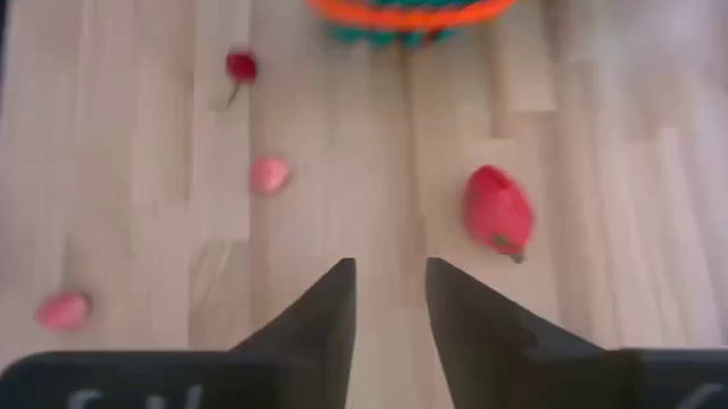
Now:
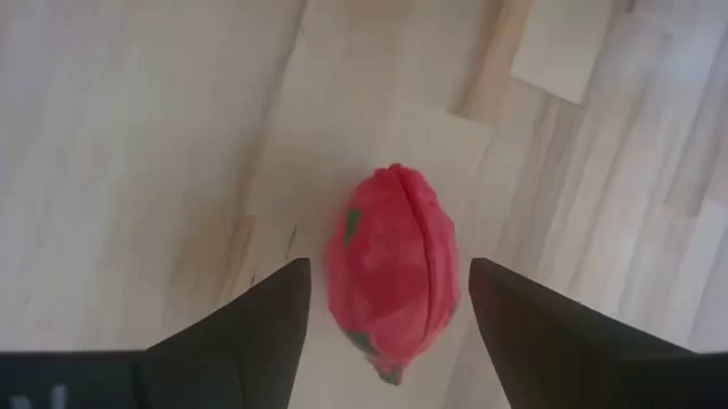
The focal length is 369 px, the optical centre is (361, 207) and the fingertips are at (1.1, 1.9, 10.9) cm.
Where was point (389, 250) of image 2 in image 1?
[493, 201]
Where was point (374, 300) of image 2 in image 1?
[494, 222]
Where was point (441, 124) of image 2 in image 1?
[490, 144]
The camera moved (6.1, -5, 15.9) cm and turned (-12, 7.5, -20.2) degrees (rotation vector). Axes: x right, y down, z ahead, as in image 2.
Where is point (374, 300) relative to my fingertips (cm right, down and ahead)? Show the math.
Match in image 1: (494, 222)
Lens distortion: small
Without the rotation = (494, 222) rotated by (12, -7.5, 20.2) degrees = (443, 182)
Shift in y = 182 − 300 = -118 px
Pixels from centre = 182 − 207 = -25 px
Depth = (focal length × move down − pixels from centre × move ahead) ÷ shift = (369 × (-5) − (-25) × 15.9) ÷ (-118) = (-1845 − (-397.5)) ÷ (-118) = -1447.5 ÷ (-118) = 12.3 cm
Right of the camera = (x − centre x) × depth ÷ focal length = (374 − 361) × 12.3 ÷ 369 = 0.4 cm
Down from the camera = (y − centre y) × depth ÷ focal length = (300 − 207) × 12.3 ÷ 369 = 3.1 cm
From the fingertips = (right, down, depth) − fingertips = (0.4, 3.1, 12.3) − (1.1, 1.9, 10.9) = (-0.7, 1.2, 1.4) cm
Would the fingertips close on that exact spot? maybe
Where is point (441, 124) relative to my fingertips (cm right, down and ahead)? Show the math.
Match in image 1: (490, 144)
Lens distortion: small, but there's too little parallax to triangulate reliably
Estimated depth ≈ 16.4 cm
Right of the camera = (x − centre x) × depth ÷ focal length = (441 − 361) × 16.4 ÷ 369 = 3.6 cm
Down from the camera = (y − centre y) × depth ÷ focal length = (124 − 207) × 16.4 ÷ 369 = -3.7 cm
From the fingertips = (right, down, depth) − fingertips = (3.6, -3.7, 16.4) − (1.1, 1.9, 10.9) = (2.5, -5.6, 5.5) cm
Would the fingertips close on that exact spot? no
